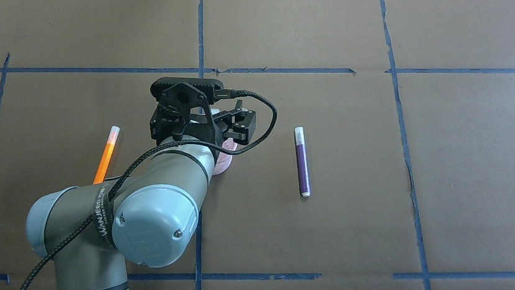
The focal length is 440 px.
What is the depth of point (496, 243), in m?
0.785
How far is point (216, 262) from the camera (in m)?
0.762
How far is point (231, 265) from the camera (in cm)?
76.4
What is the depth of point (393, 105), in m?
0.872
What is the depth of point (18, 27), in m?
0.930
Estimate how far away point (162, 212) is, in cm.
39.7
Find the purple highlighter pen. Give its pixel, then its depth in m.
(299, 132), 0.852 m
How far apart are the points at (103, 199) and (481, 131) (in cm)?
76.6
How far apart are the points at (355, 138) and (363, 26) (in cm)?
25.8
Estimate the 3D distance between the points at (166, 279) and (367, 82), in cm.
55.1
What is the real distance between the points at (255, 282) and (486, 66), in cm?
65.0
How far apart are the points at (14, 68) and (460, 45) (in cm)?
93.8
